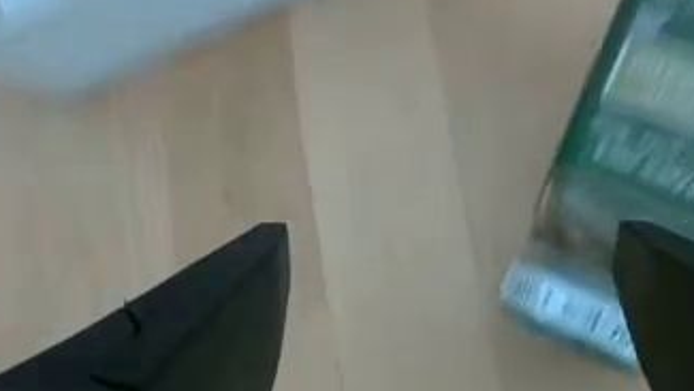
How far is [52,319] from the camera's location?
23.3cm

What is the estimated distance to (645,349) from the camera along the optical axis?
0.316 feet

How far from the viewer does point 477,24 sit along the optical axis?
219 mm

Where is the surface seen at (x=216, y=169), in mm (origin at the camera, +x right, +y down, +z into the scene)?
(-43, -9, 230)

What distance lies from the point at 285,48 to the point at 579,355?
13.4cm

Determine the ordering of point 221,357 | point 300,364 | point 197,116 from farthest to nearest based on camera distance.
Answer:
1. point 197,116
2. point 300,364
3. point 221,357

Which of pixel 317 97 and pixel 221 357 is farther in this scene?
pixel 317 97

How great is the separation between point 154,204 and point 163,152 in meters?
0.018

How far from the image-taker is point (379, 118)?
220mm

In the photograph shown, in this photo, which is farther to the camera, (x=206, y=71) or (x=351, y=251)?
(x=206, y=71)

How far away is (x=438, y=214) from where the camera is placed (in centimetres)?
20.9

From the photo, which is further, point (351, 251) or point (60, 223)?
point (60, 223)

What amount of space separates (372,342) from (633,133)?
95 millimetres

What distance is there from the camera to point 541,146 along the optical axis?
206 millimetres

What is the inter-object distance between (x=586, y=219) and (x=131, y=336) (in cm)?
12.2

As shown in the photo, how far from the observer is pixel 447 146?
0.698 ft

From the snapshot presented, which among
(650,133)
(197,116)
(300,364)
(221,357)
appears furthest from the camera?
(197,116)

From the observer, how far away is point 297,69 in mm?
231

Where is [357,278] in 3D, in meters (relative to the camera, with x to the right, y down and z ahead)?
(0.004, 0.025, 0.211)

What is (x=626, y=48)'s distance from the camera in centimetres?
16.2

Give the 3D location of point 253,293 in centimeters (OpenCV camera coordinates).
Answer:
(-1.2, 1.2, 8.8)

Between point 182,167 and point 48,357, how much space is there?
0.170 metres

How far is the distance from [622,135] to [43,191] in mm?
190
